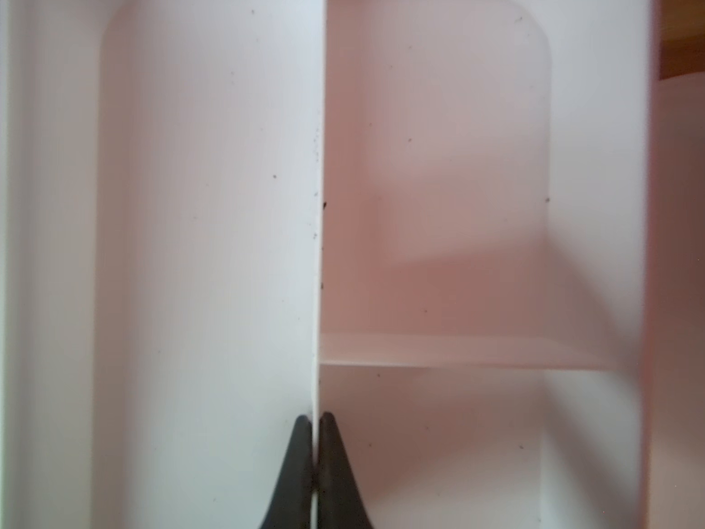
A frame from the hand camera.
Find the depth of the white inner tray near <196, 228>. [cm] 9 cm
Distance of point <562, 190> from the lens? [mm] 100 mm
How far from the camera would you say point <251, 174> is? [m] 0.09 m
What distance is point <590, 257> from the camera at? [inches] 4 in
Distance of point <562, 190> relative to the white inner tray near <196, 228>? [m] 0.11 m
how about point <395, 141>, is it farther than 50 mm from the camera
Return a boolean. true
